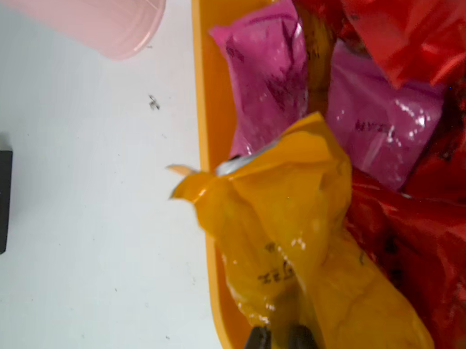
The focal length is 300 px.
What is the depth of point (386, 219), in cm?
12.2
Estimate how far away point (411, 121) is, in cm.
12.0
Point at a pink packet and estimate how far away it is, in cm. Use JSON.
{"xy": [263, 46], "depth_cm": 13.6}
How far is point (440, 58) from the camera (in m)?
0.093
